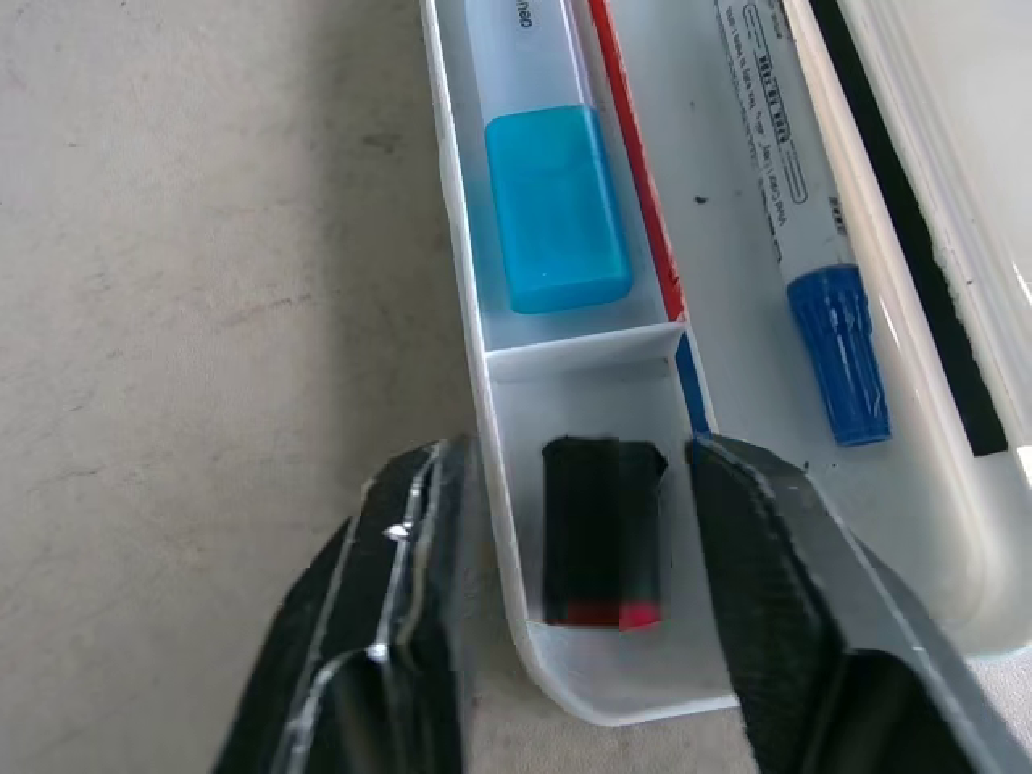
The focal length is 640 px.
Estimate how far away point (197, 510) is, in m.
0.12
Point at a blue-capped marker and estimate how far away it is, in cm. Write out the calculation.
Pixel: (782, 133)
Edge pixels: (772, 228), (840, 209)
Apparent span = sqrt((840 - 772)^2 + (228 - 209)^2) = 71 px
Physical span ≈ 1.3 cm
Distance = focal length * physical span / apparent span = 640 * 1.3 / 71 = 11.7 cm
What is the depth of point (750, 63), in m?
0.13
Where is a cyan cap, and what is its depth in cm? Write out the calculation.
Pixel: (826, 297)
Edge pixels: (819, 269), (869, 443)
Apparent span = sqrt((869 - 819)^2 + (443 - 269)^2) = 181 px
Physical span ≈ 3.1 cm
Distance = focal length * physical span / apparent span = 640 * 3.1 / 181 = 11.0 cm
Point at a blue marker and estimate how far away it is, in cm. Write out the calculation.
Pixel: (560, 226)
Edge pixels: (489, 159), (602, 140)
Apparent span = sqrt((602 - 489)^2 + (159 - 140)^2) = 115 px
Physical span ≈ 2.2 cm
Distance = focal length * physical span / apparent span = 640 * 2.2 / 115 = 12.2 cm
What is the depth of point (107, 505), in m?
0.12
